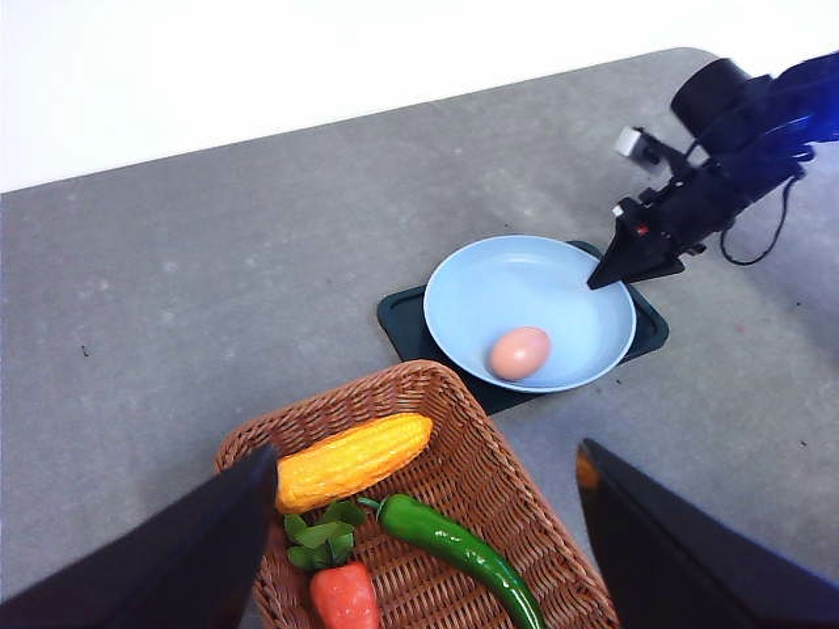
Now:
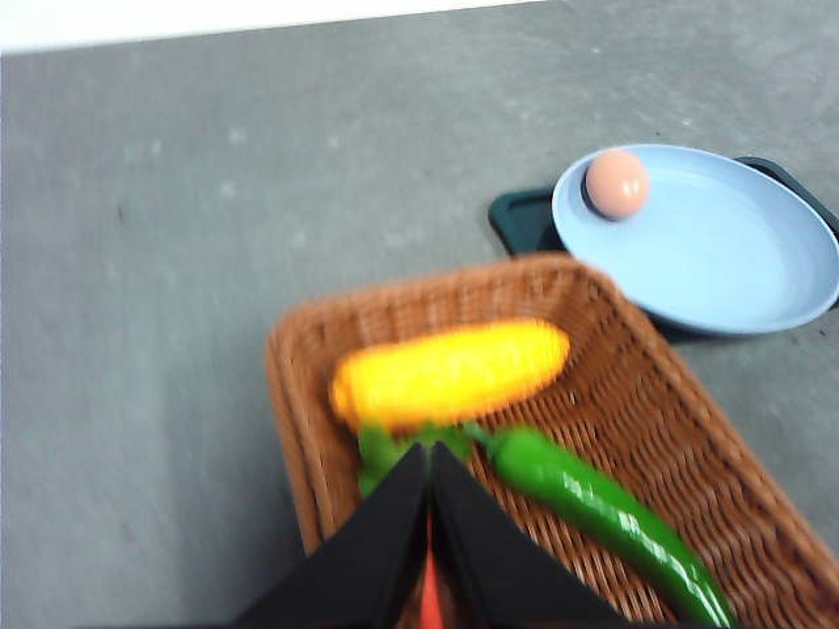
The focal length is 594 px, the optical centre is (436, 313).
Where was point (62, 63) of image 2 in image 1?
[8, 209]
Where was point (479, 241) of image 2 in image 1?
[370, 339]
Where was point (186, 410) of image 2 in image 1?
[160, 508]
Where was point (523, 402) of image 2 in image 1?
[404, 469]
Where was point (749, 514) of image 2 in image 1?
[539, 536]
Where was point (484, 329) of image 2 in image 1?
[370, 424]
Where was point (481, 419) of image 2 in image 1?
[375, 486]
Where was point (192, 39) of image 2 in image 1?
[118, 173]
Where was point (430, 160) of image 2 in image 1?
[329, 270]
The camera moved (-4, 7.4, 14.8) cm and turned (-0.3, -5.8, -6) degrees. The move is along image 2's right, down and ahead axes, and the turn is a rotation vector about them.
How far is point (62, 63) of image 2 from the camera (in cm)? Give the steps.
Match in image 1: (8, 209)
Lens distortion: small
Corrected for the turn = (8, 209) rotated by (0.3, 5.8, 6) degrees = (105, 174)
Parallax in y = 174 - 63 = 111 px
Pixels from centre = 174 - 313 = -139 px
Depth = (focal length * move down - pixels from centre * move ahead) / parallax = (594 * 7.4 - (-139) * 14.8) / 111 = (4395.6 - (-2057.2)) / 111 = 6452.8 / 111 = 58.1 cm
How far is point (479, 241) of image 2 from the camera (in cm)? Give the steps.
Match in image 1: (370, 339)
Lens distortion: small
Corrected for the turn = (370, 339) rotated by (0.3, 5.8, 6) degrees = (428, 332)
Parallax in y = 332 - 241 = 91 px
Pixels from centre = 332 - 313 = 19 px
Depth = (focal length * move down - pixels from centre * move ahead) / parallax = (594 * 7.4 - 19 * 14.8) / 91 = (4395.6 - 281.2) / 91 = 4114.4 / 91 = 45.2 cm
